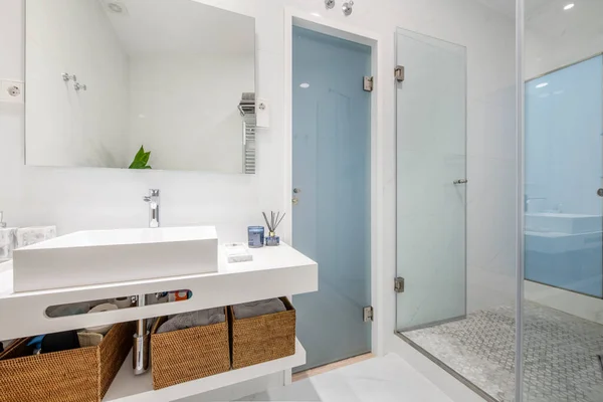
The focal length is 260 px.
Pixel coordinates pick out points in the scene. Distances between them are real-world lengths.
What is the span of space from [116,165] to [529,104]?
1966 millimetres

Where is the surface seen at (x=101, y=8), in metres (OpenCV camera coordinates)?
(-0.84, -0.81, 1.10)

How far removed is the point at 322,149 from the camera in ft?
5.59

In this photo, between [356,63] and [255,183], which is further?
[356,63]

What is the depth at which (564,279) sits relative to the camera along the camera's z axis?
1.46 m

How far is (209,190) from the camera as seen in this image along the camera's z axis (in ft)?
4.20

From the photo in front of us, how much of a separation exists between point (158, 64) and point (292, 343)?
132 cm

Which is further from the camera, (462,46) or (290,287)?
(462,46)

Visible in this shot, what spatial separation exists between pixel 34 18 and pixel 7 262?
908 mm

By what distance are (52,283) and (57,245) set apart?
0.48ft

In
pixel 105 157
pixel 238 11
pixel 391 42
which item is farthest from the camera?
pixel 391 42

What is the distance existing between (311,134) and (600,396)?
1.86 m

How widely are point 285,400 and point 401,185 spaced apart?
1409mm

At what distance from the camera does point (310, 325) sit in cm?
167

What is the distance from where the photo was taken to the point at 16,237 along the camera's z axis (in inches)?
37.6

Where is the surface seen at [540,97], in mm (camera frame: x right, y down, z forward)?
(1241, -536, 1365)

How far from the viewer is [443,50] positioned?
1865 mm

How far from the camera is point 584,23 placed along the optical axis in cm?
133

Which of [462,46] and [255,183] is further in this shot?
[462,46]

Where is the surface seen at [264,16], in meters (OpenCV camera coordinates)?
(-0.19, -0.96, 1.36)

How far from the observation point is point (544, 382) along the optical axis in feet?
4.03

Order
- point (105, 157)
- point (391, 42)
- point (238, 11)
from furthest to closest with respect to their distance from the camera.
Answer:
point (391, 42)
point (238, 11)
point (105, 157)

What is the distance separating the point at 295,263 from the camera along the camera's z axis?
96 cm
